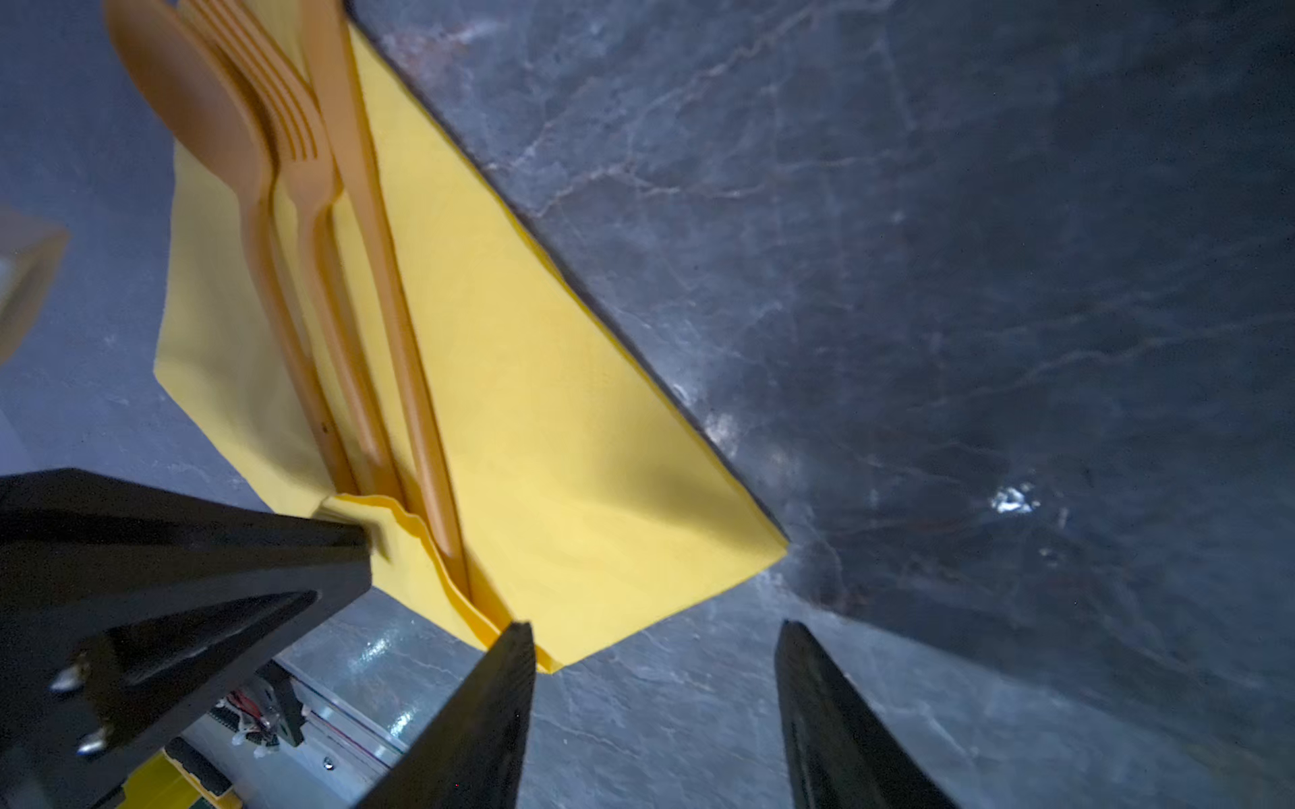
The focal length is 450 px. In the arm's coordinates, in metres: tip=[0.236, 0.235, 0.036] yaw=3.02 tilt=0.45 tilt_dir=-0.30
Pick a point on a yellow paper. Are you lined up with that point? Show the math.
Yellow paper: at (614, 526)
Going straight down, the gripper lands at: (689, 572)
Error right in the image ~ -0.020 m
Error up in the image ~ 0.008 m
Image right, in the arm's axes = (cos(yaw), sin(yaw)) = (cos(3.02), sin(3.02)) = (-0.993, 0.121)
Image up, in the arm's axes = (-sin(yaw), cos(yaw)) = (-0.121, -0.993)
Move = error right * image right + error up * image up = -0.020 * (-0.993, 0.121) + 0.008 * (-0.121, -0.993) = (0.019, -0.010) m
Target = tip + move = (0.236, 0.235) + (0.019, -0.010) = (0.255, 0.225) m
Distance to move = sqrt(0.019**2 + (-0.010)**2) = 0.021 m
Lined up (within 0.02 m)? 0.021 >= 0.02, so no
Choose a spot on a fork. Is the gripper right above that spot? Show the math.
Fork: at (236, 32)
Going straight down, the gripper lands at: (689, 572)
Error right in the image ~ -0.114 m
Error up in the image ~ 0.115 m
Image right, in the arm's axes = (cos(yaw), sin(yaw)) = (cos(3.02), sin(3.02)) = (-0.993, 0.121)
Image up, in the arm's axes = (-sin(yaw), cos(yaw)) = (-0.121, -0.993)
Move = error right * image right + error up * image up = -0.114 * (-0.993, 0.121) + 0.115 * (-0.121, -0.993) = (0.099, -0.128) m
Target = tip + move = (0.236, 0.235) + (0.099, -0.128) = (0.335, 0.107) m
Distance to move = sqrt(0.099**2 + (-0.128)**2) = 0.162 m
Lined up (within 0.02 m)? 0.162 >= 0.02, so no
